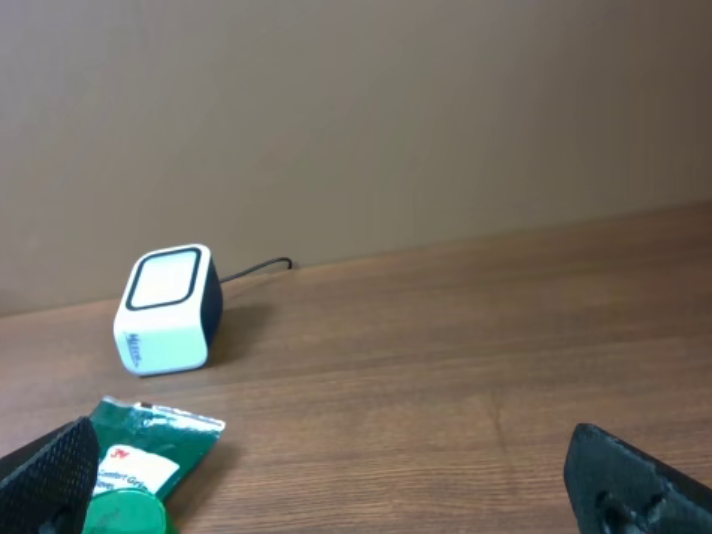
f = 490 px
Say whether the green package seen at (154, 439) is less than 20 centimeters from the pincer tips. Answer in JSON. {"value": false}
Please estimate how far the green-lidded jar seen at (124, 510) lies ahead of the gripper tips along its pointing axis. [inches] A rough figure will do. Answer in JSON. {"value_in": 3}
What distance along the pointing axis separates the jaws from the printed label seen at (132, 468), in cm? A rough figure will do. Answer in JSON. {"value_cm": 17}
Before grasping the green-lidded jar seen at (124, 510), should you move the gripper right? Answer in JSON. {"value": false}
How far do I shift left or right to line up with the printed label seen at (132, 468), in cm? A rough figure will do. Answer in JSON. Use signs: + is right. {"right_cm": -14}
